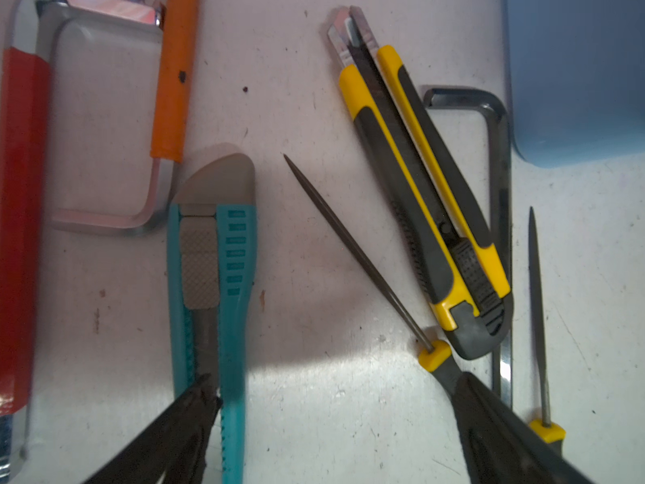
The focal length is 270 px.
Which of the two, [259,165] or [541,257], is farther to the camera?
[541,257]

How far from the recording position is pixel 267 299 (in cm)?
12.9

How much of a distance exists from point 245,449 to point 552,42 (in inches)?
8.83

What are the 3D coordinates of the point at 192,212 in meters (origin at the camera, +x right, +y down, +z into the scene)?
(-0.051, -0.011, 0.108)

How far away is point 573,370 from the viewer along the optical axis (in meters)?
0.157

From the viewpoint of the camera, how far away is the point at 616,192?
154 millimetres

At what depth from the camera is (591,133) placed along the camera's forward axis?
10.7 centimetres

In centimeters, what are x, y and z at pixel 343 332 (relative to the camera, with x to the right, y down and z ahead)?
(1.1, 4.2, 13.5)

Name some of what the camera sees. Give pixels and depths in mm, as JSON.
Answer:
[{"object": "orange-sleeved hex key", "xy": [171, 84], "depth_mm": 108}, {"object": "yellow utility knife", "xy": [425, 201], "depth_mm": 125}, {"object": "red-sleeved hex key", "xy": [19, 210], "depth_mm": 105}, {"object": "dark hex key", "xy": [496, 167], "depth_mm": 138}, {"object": "teal utility knife", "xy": [211, 268], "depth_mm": 110}]

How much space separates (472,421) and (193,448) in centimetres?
8.5

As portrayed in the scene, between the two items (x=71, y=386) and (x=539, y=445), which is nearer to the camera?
(x=539, y=445)

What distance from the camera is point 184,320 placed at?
11.2 centimetres

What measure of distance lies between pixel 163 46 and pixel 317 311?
0.123 m

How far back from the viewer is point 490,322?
0.126 m

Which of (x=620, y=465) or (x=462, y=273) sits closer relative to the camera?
(x=462, y=273)

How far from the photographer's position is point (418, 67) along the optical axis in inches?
5.21

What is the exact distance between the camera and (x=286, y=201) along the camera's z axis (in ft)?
0.418

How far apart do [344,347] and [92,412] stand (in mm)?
113
